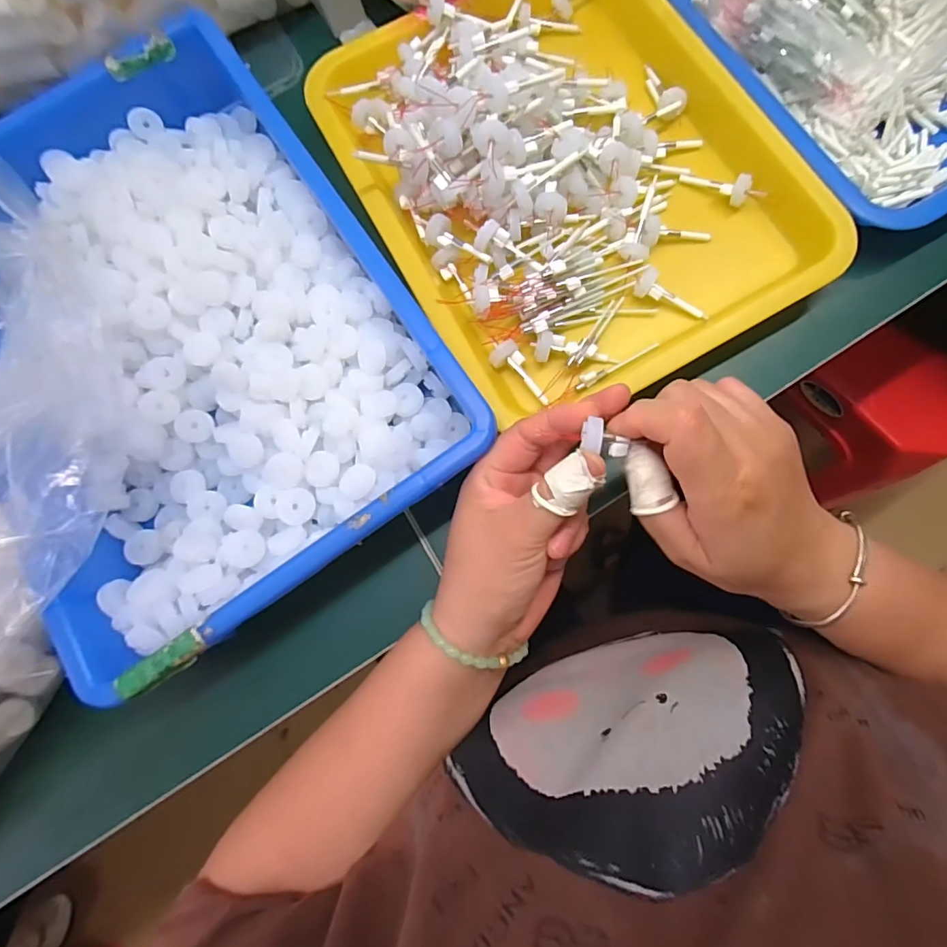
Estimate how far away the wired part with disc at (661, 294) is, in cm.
33.6
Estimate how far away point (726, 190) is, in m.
0.346
